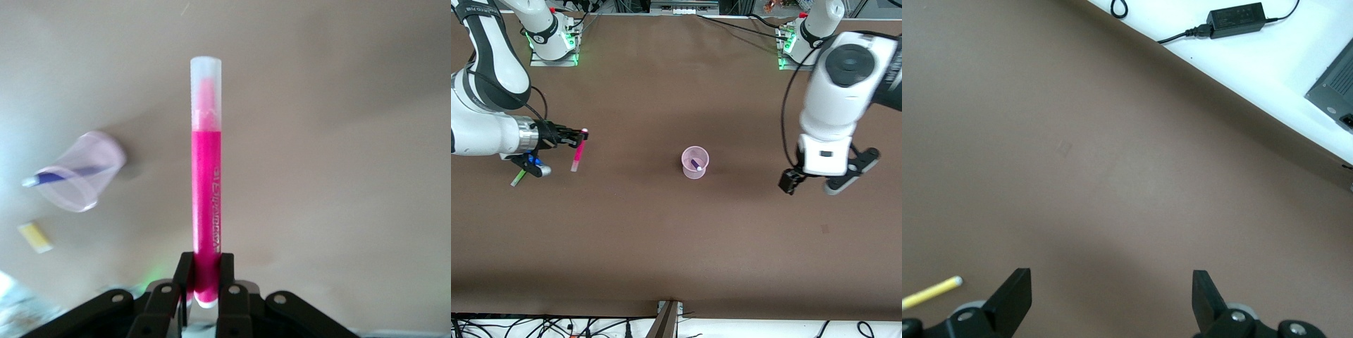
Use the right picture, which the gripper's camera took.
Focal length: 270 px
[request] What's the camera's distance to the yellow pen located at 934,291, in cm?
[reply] The camera is 47.9 cm from the yellow pen located at 934,291.
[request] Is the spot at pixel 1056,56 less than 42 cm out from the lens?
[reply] no
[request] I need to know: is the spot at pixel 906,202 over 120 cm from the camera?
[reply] no
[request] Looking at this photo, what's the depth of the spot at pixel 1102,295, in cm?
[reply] About 48.1 cm from the camera.
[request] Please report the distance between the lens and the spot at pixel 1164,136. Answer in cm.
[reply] About 51.6 cm from the camera.
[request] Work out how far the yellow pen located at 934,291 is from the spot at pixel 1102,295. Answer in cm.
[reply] Straight line: 29.7 cm.
